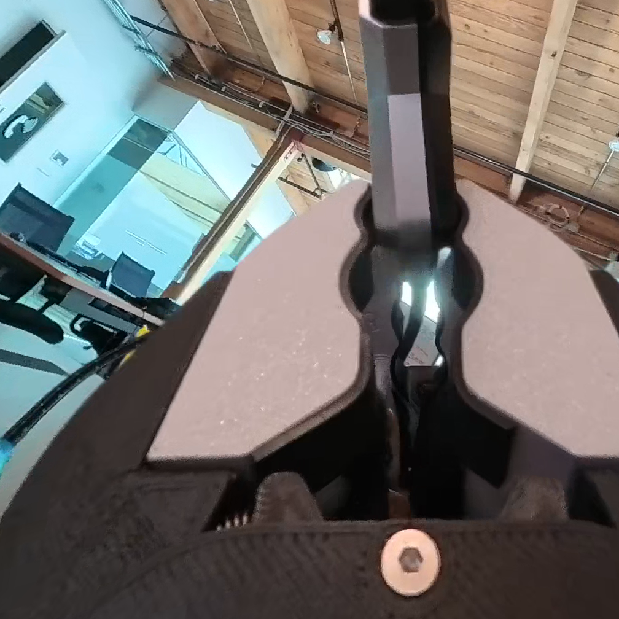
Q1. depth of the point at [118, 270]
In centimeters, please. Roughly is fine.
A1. Roughly 422 centimeters

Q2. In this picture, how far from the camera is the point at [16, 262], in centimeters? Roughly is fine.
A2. Roughly 254 centimeters

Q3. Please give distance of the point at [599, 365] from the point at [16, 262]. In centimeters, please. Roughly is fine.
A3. Roughly 280 centimeters

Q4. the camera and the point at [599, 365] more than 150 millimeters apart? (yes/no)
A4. No

